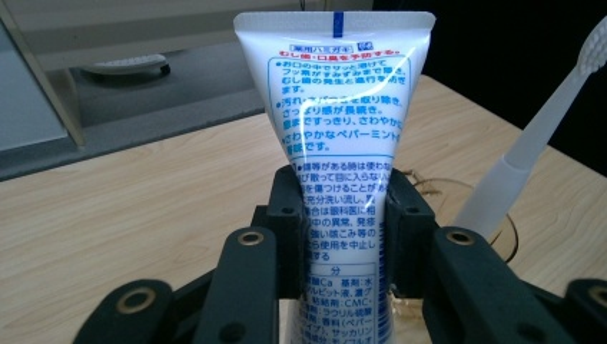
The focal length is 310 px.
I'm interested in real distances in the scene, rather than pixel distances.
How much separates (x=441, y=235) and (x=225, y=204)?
28.7 cm

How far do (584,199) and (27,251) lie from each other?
1.958ft

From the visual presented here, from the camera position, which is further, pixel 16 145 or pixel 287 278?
pixel 16 145

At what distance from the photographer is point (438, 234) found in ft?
0.234

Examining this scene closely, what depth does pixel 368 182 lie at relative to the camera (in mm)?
83

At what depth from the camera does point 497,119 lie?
1.607 feet

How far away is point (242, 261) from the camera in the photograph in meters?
0.064

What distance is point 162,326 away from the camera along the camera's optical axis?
0.054 meters

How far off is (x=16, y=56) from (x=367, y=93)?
1.270 metres

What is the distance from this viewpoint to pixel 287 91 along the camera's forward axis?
0.087m

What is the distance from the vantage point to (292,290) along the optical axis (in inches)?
3.15

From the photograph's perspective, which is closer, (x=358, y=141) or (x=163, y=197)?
(x=358, y=141)

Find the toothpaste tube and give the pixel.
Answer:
(337, 108)

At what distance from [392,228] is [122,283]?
0.882 feet

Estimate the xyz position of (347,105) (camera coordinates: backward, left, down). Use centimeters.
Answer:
(-8.5, -1.2, -1.8)

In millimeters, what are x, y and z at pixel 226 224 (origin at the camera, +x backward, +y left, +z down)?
(-315, 78, 53)

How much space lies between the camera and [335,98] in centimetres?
8.5

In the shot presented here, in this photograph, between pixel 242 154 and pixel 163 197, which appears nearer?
pixel 163 197
